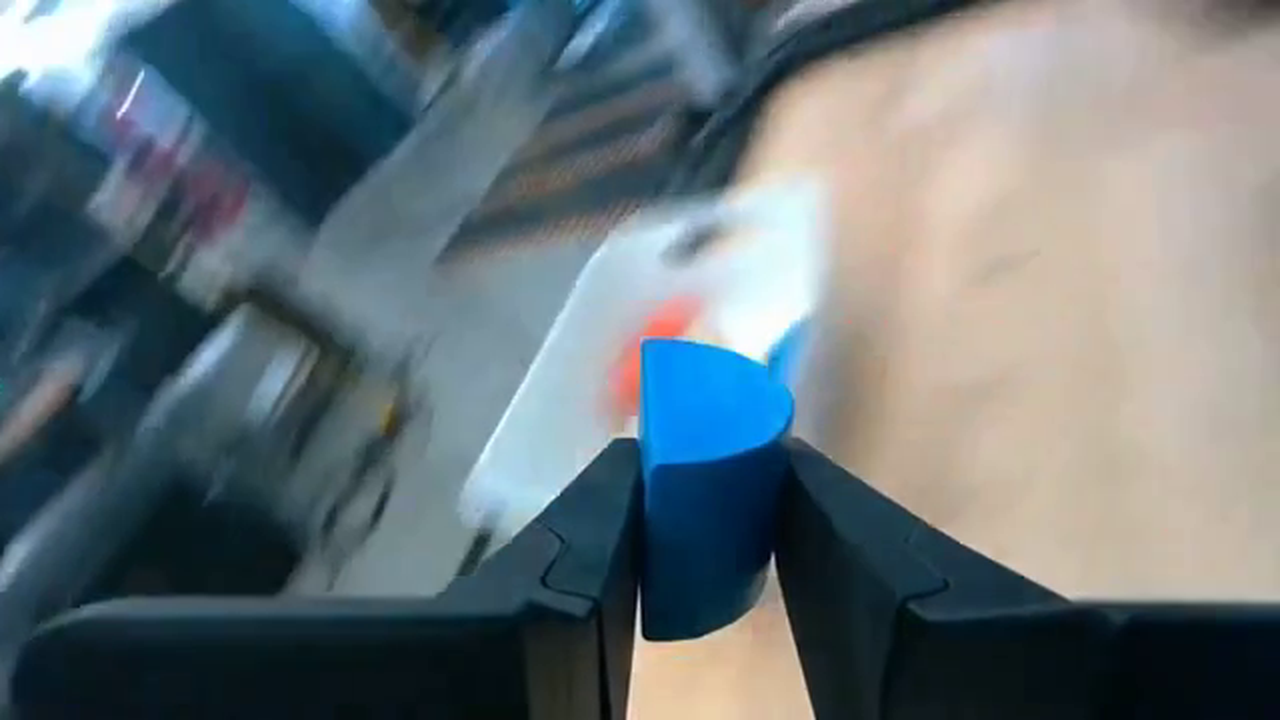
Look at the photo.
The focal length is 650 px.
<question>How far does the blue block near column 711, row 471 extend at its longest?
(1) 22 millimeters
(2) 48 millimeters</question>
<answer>2</answer>
